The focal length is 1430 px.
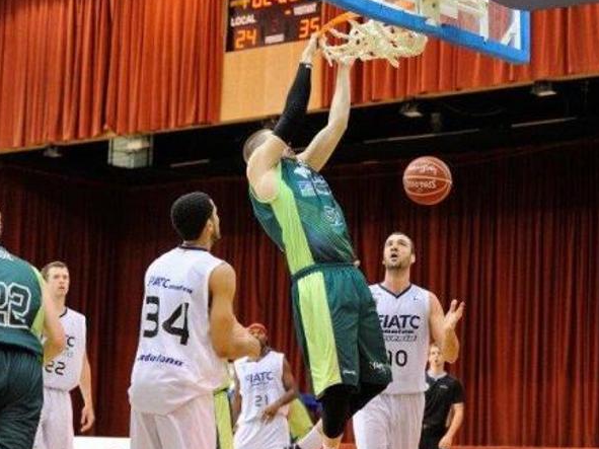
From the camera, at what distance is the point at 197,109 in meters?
20.3

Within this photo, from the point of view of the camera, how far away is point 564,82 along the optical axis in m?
20.0

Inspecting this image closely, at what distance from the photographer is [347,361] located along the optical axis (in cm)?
812

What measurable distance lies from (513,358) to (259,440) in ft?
26.7

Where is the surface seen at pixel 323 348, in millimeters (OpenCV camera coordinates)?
(137, 697, 8093)

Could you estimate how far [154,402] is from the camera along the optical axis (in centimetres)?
766

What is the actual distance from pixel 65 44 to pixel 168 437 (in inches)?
588

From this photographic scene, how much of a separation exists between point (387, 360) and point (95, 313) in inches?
718

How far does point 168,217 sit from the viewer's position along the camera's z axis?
26.5m

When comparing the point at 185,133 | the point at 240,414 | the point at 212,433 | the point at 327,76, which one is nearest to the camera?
the point at 212,433

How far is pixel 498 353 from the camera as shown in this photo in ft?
72.7

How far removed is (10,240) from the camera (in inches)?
953

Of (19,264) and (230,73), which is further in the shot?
(230,73)

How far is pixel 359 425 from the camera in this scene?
10182 mm

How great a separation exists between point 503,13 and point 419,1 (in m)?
1.32

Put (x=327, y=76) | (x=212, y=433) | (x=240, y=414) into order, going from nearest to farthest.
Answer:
1. (x=212, y=433)
2. (x=240, y=414)
3. (x=327, y=76)

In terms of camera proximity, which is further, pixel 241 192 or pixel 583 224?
pixel 241 192

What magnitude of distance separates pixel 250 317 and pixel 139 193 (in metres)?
3.59

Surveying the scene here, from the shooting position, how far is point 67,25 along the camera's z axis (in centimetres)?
2192

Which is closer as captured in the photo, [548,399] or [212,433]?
[212,433]

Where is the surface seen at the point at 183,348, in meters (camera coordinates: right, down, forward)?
(-0.62, 0.66, 7.71)

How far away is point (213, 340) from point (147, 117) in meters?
13.3

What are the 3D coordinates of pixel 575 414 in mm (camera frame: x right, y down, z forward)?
(4043, 2780, 20972)
